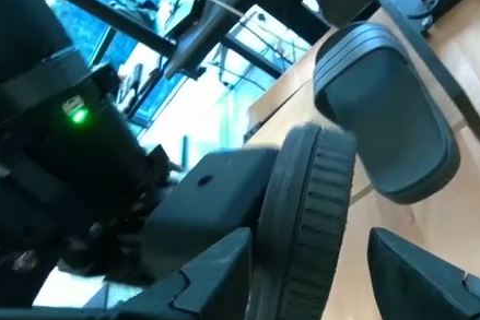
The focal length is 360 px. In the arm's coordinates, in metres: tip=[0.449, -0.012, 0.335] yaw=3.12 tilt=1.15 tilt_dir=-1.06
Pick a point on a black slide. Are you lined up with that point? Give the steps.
Black slide: pixel (303, 244)
Where the gripper would land, going straight down: (312, 243)
Gap right in the image ≈ -0.001 m
Gap up in the image ≈ -0.001 m
Image right, in the arm's axes = (cos(yaw), sin(yaw)) = (cos(3.12), sin(3.12)) = (-1.000, 0.022)
Image up, in the arm's axes = (-sin(yaw), cos(yaw)) = (-0.022, -1.000)
Move = gap right · image right + gap up · image up = -0.001 · (-1.000, 0.022) + (-0.001) · (-0.022, -1.000) = (0.001, 0.001) m
Target = tip + move = (0.449, -0.012) + (0.001, 0.001) = (0.450, -0.011) m
Distance to move = √(0.001² + 0.001²) = 0.001 m
Lined up (within 0.02 m)? 0.001 < 0.02, so yes
